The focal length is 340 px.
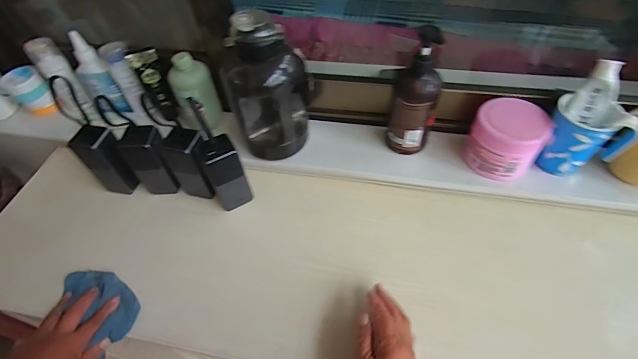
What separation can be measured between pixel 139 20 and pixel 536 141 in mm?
780

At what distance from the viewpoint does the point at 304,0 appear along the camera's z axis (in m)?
1.60

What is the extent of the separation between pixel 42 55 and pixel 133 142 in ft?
0.99

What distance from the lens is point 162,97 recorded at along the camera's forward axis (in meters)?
0.65

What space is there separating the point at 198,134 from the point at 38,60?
0.38 metres

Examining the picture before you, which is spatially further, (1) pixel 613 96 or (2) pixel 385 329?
(1) pixel 613 96

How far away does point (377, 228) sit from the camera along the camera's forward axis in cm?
54.7

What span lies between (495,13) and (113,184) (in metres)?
1.72

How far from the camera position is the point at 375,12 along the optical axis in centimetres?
157.9

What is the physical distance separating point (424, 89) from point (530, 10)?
55.81 inches

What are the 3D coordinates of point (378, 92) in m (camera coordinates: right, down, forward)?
(0.127, -0.187, 0.736)

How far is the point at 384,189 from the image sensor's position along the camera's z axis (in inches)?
22.36

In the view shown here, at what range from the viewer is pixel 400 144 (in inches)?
22.89

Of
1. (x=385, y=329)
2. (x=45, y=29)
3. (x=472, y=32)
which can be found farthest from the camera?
(x=472, y=32)

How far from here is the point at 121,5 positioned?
27.92 inches

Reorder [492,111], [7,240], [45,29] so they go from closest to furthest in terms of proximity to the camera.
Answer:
[492,111] < [7,240] < [45,29]

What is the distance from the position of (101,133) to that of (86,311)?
264 mm

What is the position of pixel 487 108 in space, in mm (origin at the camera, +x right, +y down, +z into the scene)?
(262, -111, 537)

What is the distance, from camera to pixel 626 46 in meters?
1.43

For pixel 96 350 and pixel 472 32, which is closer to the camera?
pixel 96 350

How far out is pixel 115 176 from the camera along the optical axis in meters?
0.58

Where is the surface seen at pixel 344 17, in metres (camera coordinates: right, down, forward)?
(0.115, -0.738, 1.563)

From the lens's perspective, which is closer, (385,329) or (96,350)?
(385,329)
